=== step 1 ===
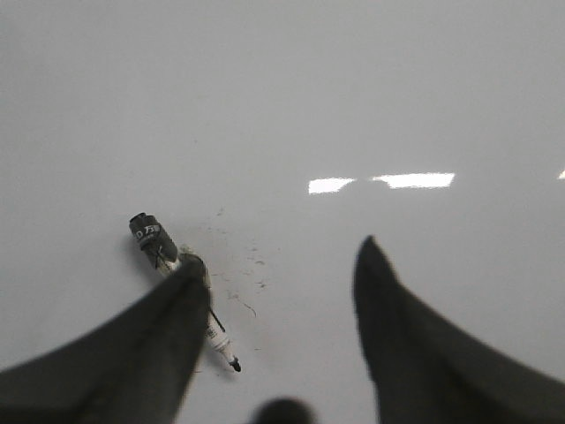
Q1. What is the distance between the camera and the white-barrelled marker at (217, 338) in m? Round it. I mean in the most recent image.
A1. about 0.32 metres

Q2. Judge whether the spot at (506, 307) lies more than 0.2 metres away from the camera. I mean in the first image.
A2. yes

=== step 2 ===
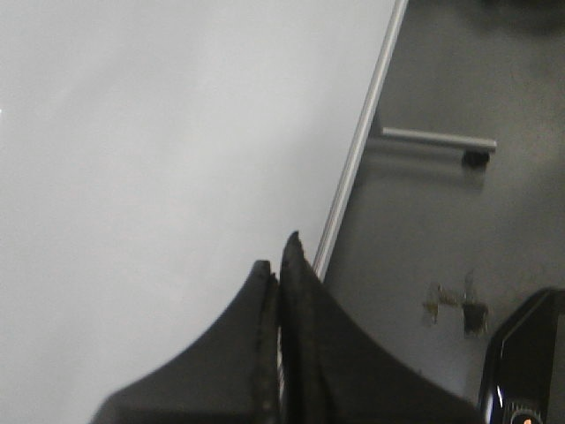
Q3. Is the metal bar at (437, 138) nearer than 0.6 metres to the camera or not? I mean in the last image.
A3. no

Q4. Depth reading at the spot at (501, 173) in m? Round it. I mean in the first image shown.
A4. about 0.35 metres

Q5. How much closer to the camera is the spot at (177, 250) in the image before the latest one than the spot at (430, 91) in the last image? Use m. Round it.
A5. 0.96 metres

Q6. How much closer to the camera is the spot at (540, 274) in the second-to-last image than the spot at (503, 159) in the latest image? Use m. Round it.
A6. 0.79 metres

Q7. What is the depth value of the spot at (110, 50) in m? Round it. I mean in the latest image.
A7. about 0.30 metres

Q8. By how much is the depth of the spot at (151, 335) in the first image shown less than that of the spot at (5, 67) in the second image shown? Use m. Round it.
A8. 0.18 metres

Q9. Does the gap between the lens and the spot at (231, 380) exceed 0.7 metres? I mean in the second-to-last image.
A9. no

